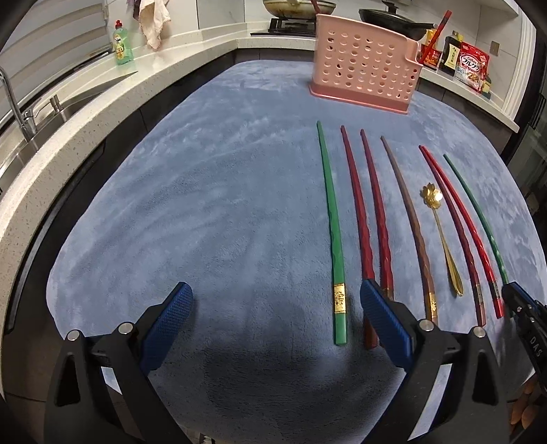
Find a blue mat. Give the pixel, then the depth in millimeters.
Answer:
[203,202], 173 millimeters

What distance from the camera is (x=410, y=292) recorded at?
0.129 m

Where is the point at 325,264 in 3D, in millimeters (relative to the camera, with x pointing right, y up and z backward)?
(35, -29, -143)

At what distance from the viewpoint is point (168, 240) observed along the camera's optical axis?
0.497 ft

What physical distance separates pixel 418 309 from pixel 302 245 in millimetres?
100

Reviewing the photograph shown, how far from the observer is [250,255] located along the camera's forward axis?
14.6cm

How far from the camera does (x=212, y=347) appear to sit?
4.34 inches

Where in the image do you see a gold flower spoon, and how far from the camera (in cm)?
(439, 230), 16.0 cm

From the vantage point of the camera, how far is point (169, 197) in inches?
6.91

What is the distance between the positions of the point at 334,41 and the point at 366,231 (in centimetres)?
28.1

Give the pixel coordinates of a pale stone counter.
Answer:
(99, 117)

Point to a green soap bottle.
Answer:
(122, 44)

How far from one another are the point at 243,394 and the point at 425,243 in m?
0.177

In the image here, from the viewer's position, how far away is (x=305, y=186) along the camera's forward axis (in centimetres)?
18.3

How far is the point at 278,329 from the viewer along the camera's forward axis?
0.388 feet

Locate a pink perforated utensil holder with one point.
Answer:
(364,73)

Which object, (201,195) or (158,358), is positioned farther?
(201,195)

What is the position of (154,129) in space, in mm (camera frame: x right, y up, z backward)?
(-168, 129, -251)

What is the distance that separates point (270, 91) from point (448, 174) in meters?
0.301

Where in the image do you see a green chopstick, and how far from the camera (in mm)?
(331, 230), 156 mm

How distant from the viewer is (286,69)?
0.405 metres

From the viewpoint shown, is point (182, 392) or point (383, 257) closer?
point (182, 392)
